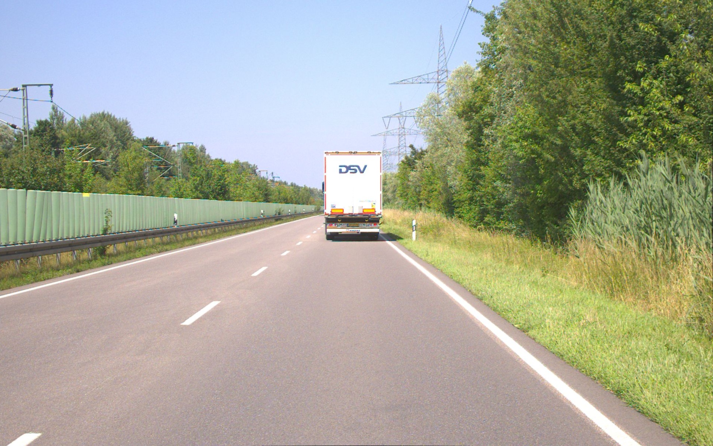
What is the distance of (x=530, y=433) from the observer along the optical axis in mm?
8450

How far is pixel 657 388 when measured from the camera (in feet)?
31.6

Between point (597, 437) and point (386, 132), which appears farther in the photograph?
point (386, 132)

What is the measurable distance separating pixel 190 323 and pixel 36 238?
14.0 m

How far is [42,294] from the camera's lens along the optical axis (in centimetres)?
2190

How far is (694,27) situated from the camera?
28034mm

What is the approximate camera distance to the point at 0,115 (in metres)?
35.3

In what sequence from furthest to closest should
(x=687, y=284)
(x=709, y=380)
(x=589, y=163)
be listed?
(x=589, y=163) → (x=687, y=284) → (x=709, y=380)

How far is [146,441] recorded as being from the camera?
27.2ft

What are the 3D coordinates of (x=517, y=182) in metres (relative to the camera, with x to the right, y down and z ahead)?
(6.55, -1.42, 50.85)

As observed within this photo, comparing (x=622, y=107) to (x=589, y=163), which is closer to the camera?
(x=622, y=107)

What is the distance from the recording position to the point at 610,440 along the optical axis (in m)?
8.18

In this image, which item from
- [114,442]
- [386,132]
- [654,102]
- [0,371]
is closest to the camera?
[114,442]

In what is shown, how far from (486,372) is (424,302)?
805 cm

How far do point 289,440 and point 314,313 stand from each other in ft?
31.5

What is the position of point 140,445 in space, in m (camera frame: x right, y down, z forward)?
(-1.36, 1.43, 8.10)

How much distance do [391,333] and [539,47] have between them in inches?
976

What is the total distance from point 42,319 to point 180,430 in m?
9.15

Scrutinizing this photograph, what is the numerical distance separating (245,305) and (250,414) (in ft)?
33.2

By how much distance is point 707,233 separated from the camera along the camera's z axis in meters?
13.6

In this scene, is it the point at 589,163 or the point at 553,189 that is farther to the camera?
the point at 553,189

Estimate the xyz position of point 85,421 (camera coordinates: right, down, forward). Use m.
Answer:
(-1.88, 1.41, 8.89)

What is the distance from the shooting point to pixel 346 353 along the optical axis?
12966 mm
